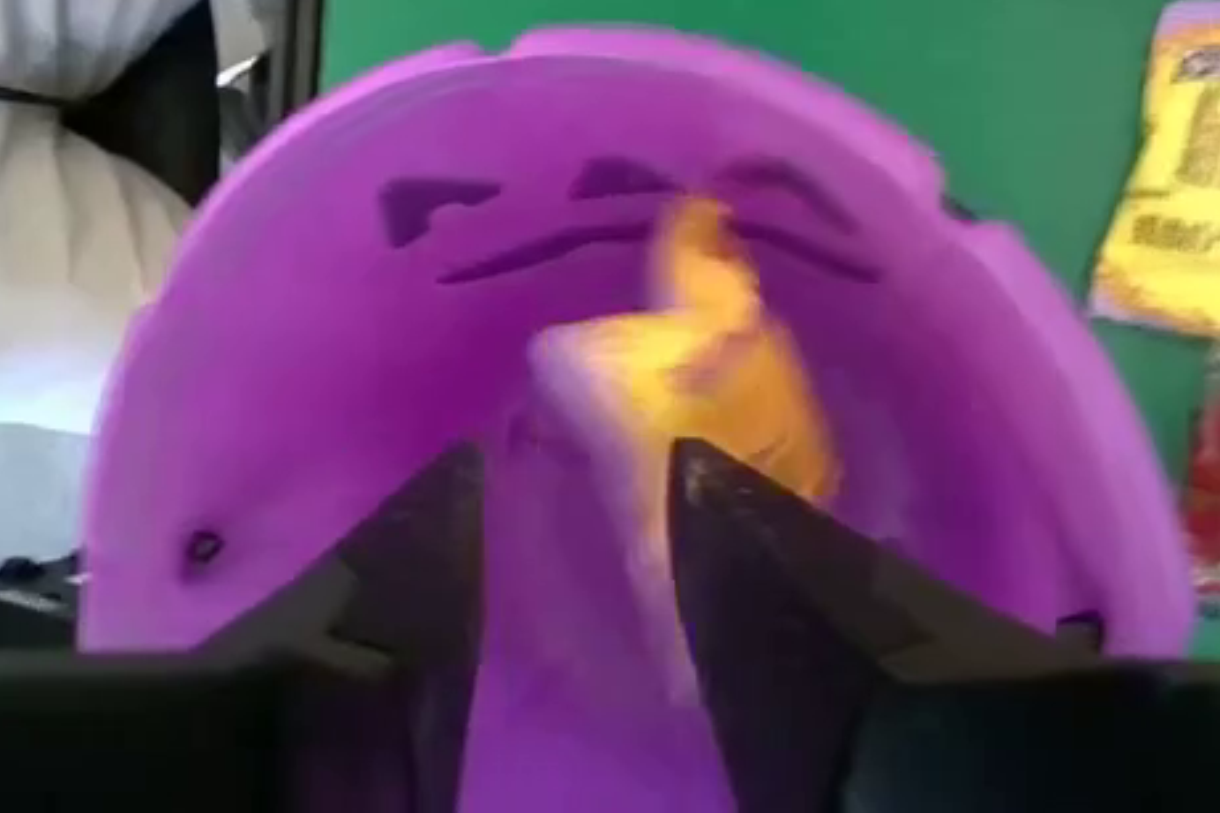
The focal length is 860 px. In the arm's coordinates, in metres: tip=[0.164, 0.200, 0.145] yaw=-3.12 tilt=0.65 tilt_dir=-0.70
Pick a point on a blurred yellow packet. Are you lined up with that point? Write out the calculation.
Blurred yellow packet: pixel (721, 364)
Spot straight below the gripper: (653, 464)
Error right in the picture ~ 0.008 m
Error up in the picture ~ 0.016 m
Picture right, in the arm's axes = (cos(yaw), sin(yaw)) = (cos(-3.12), sin(-3.12)) = (-1.000, -0.022)
Picture up, in the arm's axes = (-sin(yaw), cos(yaw)) = (0.022, -1.000)
Move = error right * picture right + error up * picture up = 0.008 * (-1.000, -0.022) + 0.016 * (0.022, -1.000) = (-0.008, -0.016) m
Target = tip + move = (0.164, 0.200) + (-0.008, -0.016) = (0.156, 0.184) m
Length of the move = sqrt((-0.008)**2 + (-0.016)**2) = 0.018 m
Lined up (within 0.02 m)? 0.018 < 0.02, so yes
